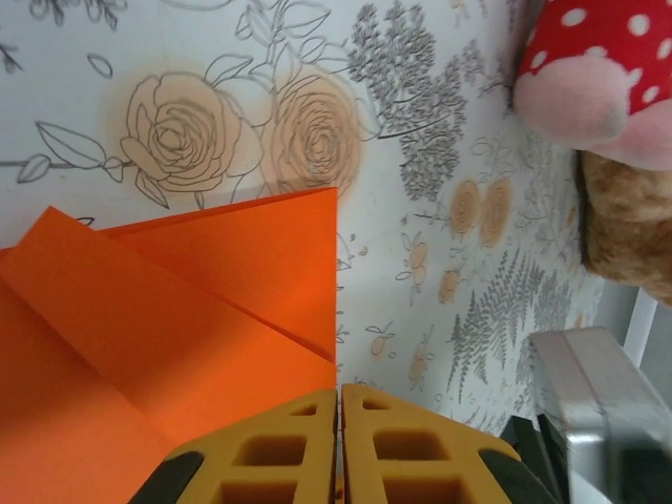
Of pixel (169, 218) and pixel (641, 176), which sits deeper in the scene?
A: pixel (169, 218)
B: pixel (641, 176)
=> B: pixel (641, 176)
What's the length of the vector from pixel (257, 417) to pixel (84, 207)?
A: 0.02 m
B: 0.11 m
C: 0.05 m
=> C: 0.05 m
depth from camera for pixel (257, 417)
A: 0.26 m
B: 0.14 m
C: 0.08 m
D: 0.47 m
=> C: 0.08 m
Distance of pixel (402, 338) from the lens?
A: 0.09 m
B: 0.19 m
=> B: 0.19 m
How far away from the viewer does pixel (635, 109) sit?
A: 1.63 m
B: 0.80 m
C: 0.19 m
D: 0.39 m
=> C: 0.19 m
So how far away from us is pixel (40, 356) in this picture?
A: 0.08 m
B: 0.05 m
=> A: 0.08 m
